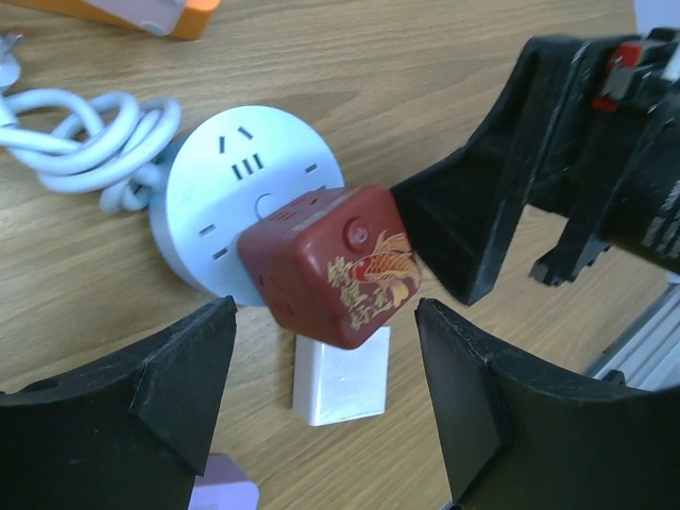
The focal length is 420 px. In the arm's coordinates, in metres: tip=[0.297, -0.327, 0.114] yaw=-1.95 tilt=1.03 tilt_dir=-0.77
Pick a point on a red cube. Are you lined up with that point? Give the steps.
Red cube: pixel (329, 260)
Where the gripper would land, going straight down: (301, 302)
Gap right in the picture: about 0.006 m
Gap up in the picture: about 0.017 m
Picture right, in the arm's axes = (cos(yaw), sin(yaw)) = (cos(-1.95), sin(-1.95)) = (-0.370, -0.929)
Picture up, in the arm's axes = (-sin(yaw), cos(yaw)) = (0.929, -0.370)
Move = gap right * picture right + gap up * picture up = 0.006 * (-0.370, -0.929) + 0.017 * (0.929, -0.370) = (0.014, -0.012) m
Goal = tip + move = (0.297, -0.327) + (0.014, -0.012) = (0.311, -0.339) m
Distance to move = sqrt(0.014^2 + (-0.012)^2) = 0.018 m
Lined up (within 0.02 m)? 0.018 < 0.02, so yes
